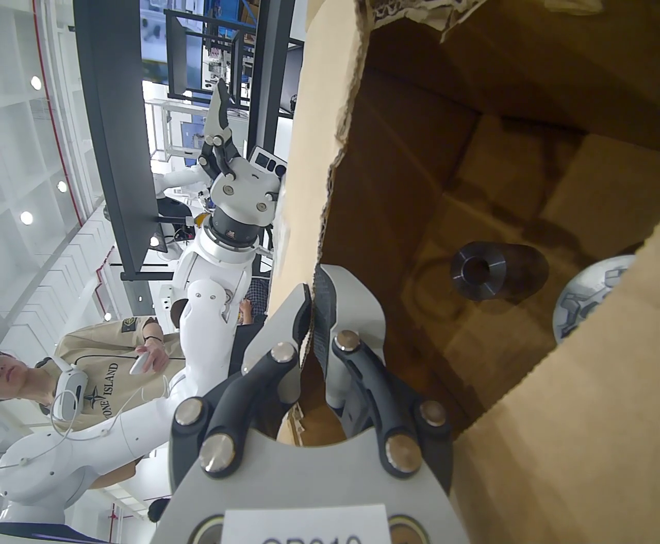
- Measured side to side, is the dark metal cylinder larger than 6 cm?
A. No B. Yes
- A
- How long would the dark metal cylinder be if I held it up to a ruler?
A. 9.0 cm B. 6.3 cm
- B
- Could you estimate how far the dark metal cylinder is from the camera?
A. 14.6 cm B. 21.2 cm C. 10.1 cm
- A
